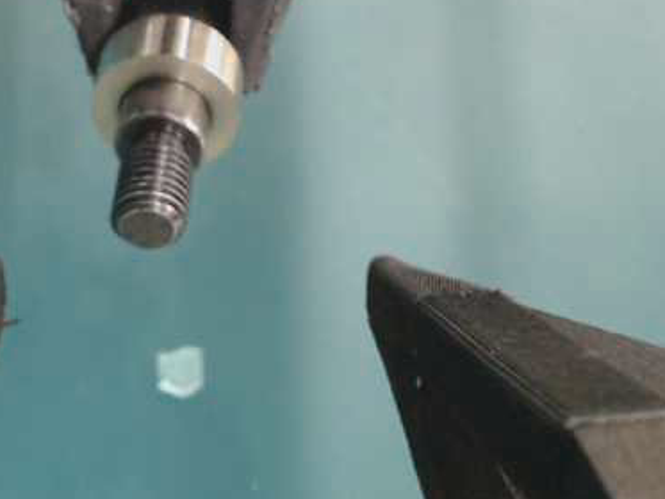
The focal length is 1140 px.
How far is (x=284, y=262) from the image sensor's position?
308mm

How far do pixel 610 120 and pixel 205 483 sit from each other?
15.3cm

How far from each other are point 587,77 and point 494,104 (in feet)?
0.096

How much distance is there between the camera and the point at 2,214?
0.300 m

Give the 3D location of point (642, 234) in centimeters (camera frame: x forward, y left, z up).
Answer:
(32.2, -8.5, 0.4)

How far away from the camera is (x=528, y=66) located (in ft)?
1.098

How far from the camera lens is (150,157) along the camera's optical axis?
0.524 feet

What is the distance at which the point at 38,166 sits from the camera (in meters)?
0.306

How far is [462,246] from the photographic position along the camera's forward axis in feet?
1.030

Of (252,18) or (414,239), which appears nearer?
(252,18)

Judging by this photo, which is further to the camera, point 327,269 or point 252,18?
point 327,269

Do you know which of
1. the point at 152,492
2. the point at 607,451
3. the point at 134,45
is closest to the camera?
the point at 607,451

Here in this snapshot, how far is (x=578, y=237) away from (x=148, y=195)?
7.44 inches

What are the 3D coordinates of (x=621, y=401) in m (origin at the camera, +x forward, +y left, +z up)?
(0.105, -0.026, -0.014)

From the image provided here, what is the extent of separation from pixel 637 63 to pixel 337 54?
0.088 metres

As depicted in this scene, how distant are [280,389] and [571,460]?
0.208m

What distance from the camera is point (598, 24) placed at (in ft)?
1.124

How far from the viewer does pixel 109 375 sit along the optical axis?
0.964 ft

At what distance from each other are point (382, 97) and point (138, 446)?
0.393 ft

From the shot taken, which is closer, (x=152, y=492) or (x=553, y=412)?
(x=553, y=412)

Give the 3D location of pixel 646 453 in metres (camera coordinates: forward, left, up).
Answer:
(0.097, -0.026, -0.017)

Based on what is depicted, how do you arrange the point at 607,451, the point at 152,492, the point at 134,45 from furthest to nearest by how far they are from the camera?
the point at 152,492, the point at 134,45, the point at 607,451

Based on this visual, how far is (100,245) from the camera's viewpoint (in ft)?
0.990
